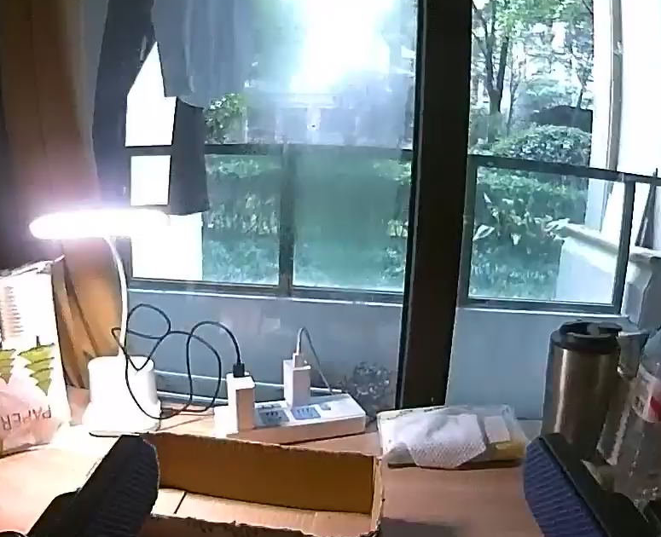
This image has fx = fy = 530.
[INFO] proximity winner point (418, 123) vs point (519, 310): Point (418, 123).
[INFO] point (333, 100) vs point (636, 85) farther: Point (636, 85).
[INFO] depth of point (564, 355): 0.6 meters.
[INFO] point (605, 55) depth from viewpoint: 1.7 meters.
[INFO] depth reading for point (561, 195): 2.0 meters.
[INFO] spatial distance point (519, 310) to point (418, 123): 1.6 meters.
